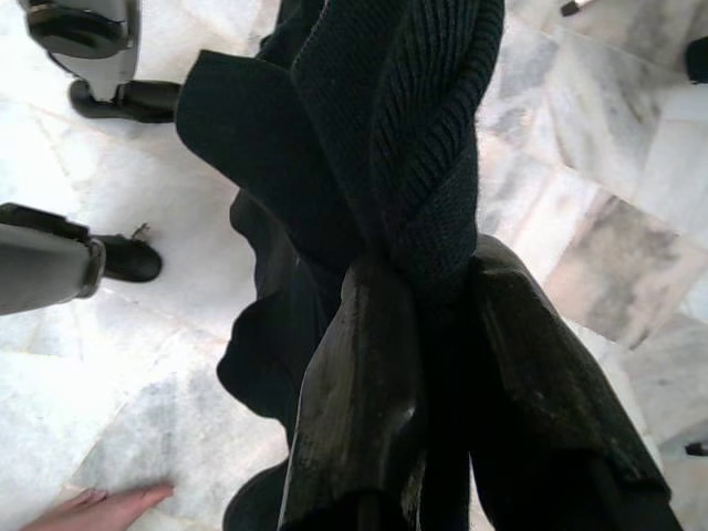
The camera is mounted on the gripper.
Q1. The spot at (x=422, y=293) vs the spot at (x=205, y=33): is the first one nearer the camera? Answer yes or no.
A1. yes

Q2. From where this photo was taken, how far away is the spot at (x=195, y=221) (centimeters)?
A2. 76.5 centimetres

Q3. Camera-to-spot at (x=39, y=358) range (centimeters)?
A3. 71.0 centimetres

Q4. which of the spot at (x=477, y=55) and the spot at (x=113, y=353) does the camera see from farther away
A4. the spot at (x=113, y=353)

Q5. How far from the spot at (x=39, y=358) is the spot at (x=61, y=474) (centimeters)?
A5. 19.3 centimetres

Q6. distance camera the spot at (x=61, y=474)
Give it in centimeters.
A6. 71.9 centimetres

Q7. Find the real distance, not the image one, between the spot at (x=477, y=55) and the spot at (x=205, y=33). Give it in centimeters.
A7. 84.8 centimetres

